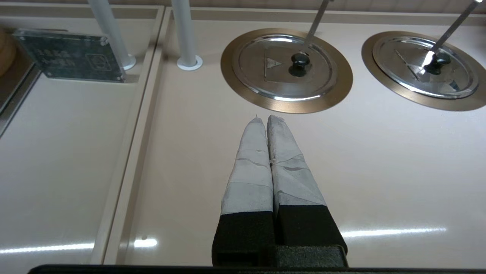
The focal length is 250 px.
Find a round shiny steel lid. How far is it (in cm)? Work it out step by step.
Location: (257, 64)
Edge pixels: (222, 56), (351, 85)
Size in pixels = sqrt((351 - 222)**2 + (85 - 56)**2) = 132 px
Real size ~ 29.8 cm
Depth = focal length * real size / size in pixels = 250 * 29.8 / 132 = 56.4 cm
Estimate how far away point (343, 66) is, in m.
0.578
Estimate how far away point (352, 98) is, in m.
0.522
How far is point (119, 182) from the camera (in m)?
0.343
